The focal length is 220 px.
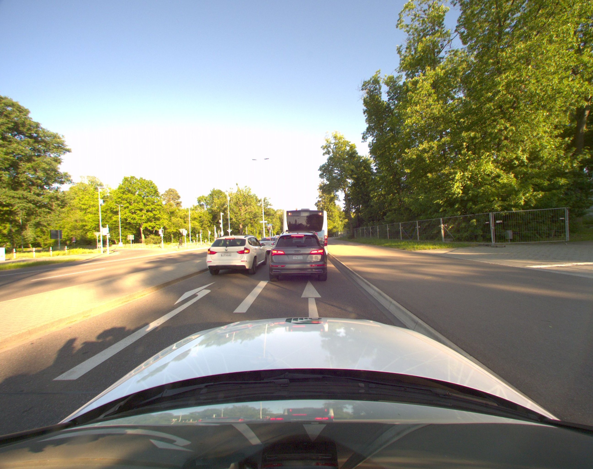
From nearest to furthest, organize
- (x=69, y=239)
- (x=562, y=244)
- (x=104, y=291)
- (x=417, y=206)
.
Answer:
(x=104, y=291)
(x=562, y=244)
(x=417, y=206)
(x=69, y=239)

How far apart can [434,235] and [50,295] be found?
23.6 meters

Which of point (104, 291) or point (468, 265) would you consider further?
point (468, 265)

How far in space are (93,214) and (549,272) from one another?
96433 mm

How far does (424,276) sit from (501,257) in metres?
5.46

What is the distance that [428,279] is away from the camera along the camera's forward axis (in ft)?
19.8

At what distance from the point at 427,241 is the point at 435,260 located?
11.4 m

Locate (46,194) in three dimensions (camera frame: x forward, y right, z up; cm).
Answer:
(2622, -2999, 446)

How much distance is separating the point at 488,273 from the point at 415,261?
3.10 m

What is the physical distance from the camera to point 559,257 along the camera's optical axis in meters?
8.07

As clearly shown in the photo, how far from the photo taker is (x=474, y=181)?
54.0ft

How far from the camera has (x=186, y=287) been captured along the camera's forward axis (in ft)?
21.8

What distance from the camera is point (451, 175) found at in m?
18.3

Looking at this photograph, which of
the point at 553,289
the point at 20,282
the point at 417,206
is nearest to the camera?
the point at 553,289

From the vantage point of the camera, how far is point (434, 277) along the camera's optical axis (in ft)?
20.2

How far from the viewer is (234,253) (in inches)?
316

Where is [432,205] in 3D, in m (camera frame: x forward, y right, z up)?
(19.57, 11.61, 2.39)

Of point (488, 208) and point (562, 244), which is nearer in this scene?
point (562, 244)

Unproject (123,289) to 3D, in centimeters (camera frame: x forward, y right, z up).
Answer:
(592, -474, -149)

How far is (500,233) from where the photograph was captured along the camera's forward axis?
48.0 ft

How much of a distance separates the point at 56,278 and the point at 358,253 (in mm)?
14396

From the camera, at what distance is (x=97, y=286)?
6383mm
